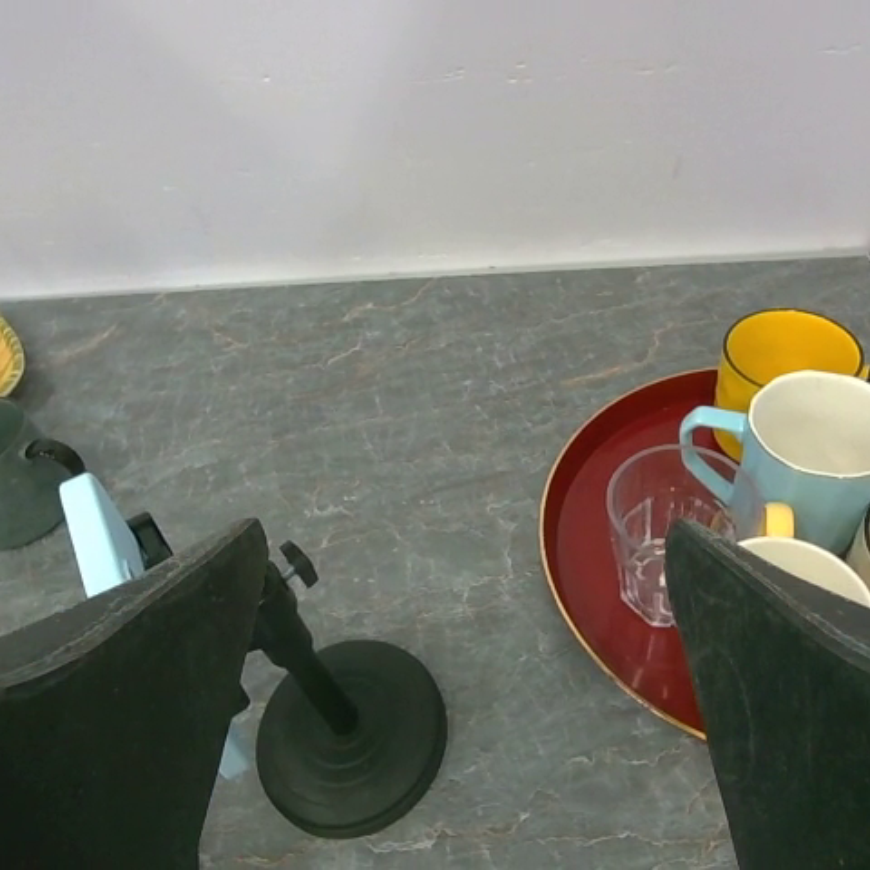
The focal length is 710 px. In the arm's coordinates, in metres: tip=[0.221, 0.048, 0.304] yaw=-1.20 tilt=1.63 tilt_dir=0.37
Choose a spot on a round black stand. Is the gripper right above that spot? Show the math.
Round black stand: pixel (348, 783)
Spot straight below the gripper: below the image
Offset right in the image ≈ -0.103 m
Offset up in the image ≈ 0.042 m
Image right, in the arm's axes = (cos(yaw), sin(yaw)) = (cos(-1.20), sin(-1.20)) = (0.362, -0.932)
Image up, in the arm's axes = (-sin(yaw), cos(yaw)) = (0.932, 0.362)
Move = offset right × image right + offset up × image up = -0.103 × (0.362, -0.932) + 0.042 × (0.932, 0.362) = (0.002, 0.111) m
New position = tip + move = (0.221, 0.048) + (0.002, 0.111) = (0.223, 0.159) m
Distance to move = √(0.002² + 0.111²) = 0.111 m
Lined up (within 0.02 m)? 0.111 ≥ 0.02, so no
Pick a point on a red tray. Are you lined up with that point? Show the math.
Red tray: pixel (642, 657)
Spot straight below the gripper: below the image
Offset right in the image ≈ 0.067 m
Offset up in the image ≈ 0.111 m
Image right, in the arm's axes = (cos(yaw), sin(yaw)) = (cos(-1.20), sin(-1.20)) = (0.362, -0.932)
Image up, in the arm's axes = (-sin(yaw), cos(yaw)) = (0.932, 0.362)
Move = offset right × image right + offset up × image up = 0.067 × (0.362, -0.932) + 0.111 × (0.932, 0.362) = (0.128, -0.022) m
New position = tip + move = (0.221, 0.048) + (0.128, -0.022) = (0.349, 0.026) m
Distance to move = √(0.128² + (-0.022)²) = 0.130 m
Lined up (within 0.02 m)? 0.130 ≥ 0.02, so no
